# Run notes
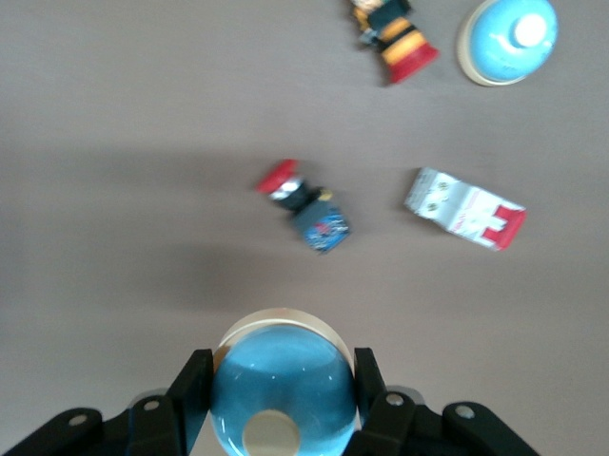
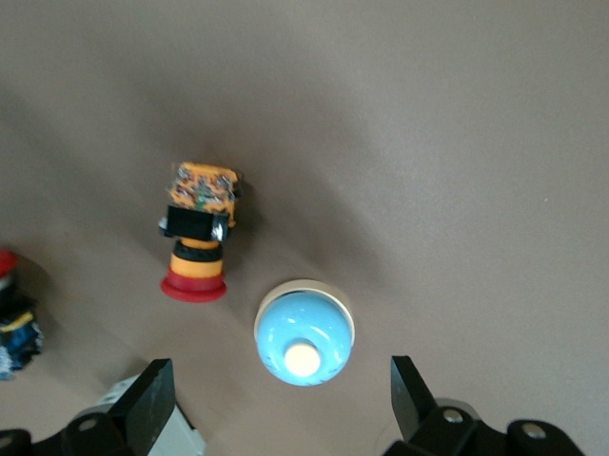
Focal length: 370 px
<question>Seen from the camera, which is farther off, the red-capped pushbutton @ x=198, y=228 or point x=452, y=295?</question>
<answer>Point x=452, y=295</answer>
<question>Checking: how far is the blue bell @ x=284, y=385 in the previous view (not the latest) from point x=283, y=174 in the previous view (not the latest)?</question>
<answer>~0.186 m</answer>
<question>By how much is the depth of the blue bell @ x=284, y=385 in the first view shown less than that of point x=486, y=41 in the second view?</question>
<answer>0.070 m</answer>
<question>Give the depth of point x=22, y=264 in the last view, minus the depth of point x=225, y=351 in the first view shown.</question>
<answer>0.095 m</answer>
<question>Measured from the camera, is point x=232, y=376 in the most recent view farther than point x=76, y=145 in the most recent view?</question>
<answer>Yes</answer>
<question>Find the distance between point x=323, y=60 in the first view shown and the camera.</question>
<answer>~0.288 m</answer>
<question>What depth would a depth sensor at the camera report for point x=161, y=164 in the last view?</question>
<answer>~0.223 m</answer>
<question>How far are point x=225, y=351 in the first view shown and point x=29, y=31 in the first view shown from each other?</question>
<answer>~0.295 m</answer>
